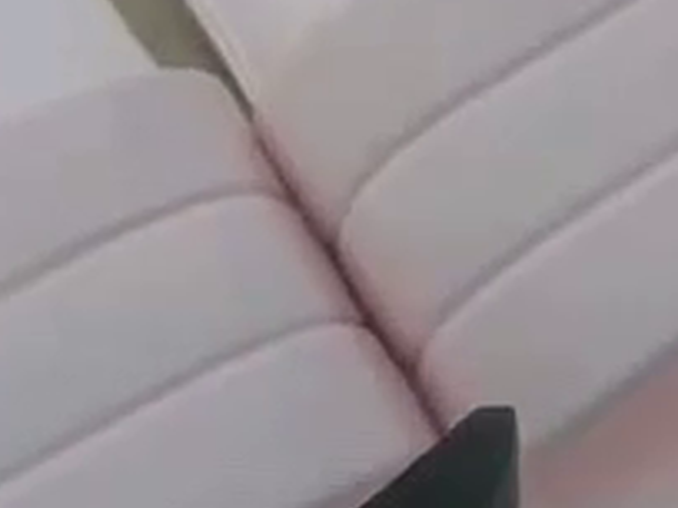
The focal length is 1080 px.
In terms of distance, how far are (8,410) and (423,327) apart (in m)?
0.06

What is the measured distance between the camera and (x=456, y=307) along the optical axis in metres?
0.15

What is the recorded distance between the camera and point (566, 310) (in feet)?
0.46

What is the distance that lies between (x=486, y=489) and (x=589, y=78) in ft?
0.27

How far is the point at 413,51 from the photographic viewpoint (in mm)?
156

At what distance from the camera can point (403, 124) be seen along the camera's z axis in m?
0.15

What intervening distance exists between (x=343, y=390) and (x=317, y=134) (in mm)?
39

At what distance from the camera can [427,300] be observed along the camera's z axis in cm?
15.1

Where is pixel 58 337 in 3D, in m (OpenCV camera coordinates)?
(-0.036, 0.011, 0.150)

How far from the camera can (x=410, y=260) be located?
15.3 centimetres

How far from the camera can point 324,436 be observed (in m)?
0.14

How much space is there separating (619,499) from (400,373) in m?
0.04

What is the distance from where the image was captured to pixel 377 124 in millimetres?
157

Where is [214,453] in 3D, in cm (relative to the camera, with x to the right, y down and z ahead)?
(-1.5, 2.5, 14.2)

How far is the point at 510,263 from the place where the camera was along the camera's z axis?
5.71 inches

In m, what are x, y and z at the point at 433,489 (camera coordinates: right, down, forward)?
(0.008, 0.018, 0.084)
